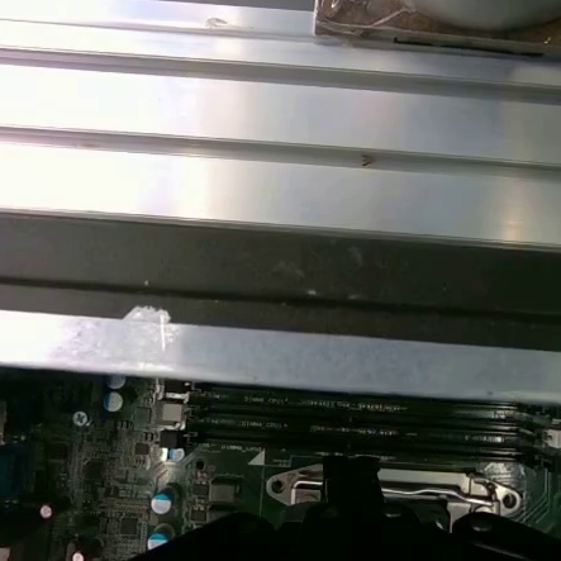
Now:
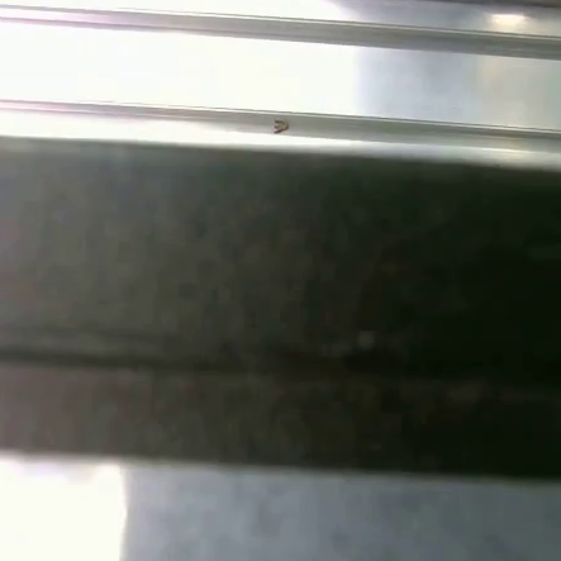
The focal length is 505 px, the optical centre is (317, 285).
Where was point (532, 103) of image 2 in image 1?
out of view
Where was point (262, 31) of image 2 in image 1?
[356, 81]
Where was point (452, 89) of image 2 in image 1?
[510, 131]
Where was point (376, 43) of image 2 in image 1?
[448, 93]
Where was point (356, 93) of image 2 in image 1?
[430, 133]
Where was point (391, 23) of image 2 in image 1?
[461, 76]
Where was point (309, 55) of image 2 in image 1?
[394, 101]
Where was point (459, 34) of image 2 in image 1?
[515, 86]
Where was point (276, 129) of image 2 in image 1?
[363, 162]
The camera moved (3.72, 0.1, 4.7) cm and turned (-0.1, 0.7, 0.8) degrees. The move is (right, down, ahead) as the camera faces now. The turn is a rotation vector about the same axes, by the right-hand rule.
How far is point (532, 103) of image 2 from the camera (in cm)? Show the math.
Same point in image 1: out of view, so can't triangulate
Depth ≈ 20.3 cm
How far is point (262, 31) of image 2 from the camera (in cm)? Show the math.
Same point in image 1: (356, 81)
Lens distortion: small
Corrected for the turn = (356, 81) rotated by (0.1, -0.7, -0.8) degrees = (347, 80)
Parallax in x = 347 - 262 = 85 px
Pixels from centre = 347 - 317 = 30 px
Depth = (focal length × move right - pixels from centre × move ahead) / parallax = (505 × 3.72 - 30 × 4.7) / 85 = (1878.6 - 141) / 85 = 1737.6 / 85 = 20.4 cm
